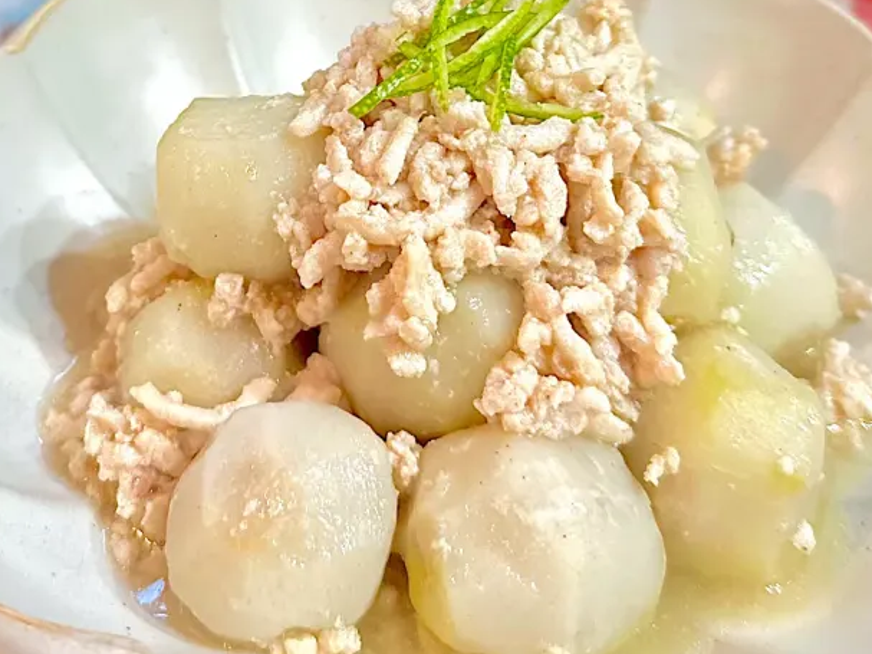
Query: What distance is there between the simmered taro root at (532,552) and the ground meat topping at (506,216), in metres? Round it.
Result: It comes to 0.06 metres.
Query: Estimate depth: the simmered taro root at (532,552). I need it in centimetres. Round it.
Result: Around 34 centimetres.
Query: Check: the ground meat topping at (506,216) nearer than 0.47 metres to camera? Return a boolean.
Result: true
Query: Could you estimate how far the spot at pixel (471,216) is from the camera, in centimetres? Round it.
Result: 37 centimetres or so.
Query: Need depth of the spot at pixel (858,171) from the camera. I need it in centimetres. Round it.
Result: Roughly 42 centimetres from the viewpoint.
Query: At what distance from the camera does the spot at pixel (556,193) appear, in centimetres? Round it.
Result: The camera is 37 centimetres from the spot at pixel (556,193).
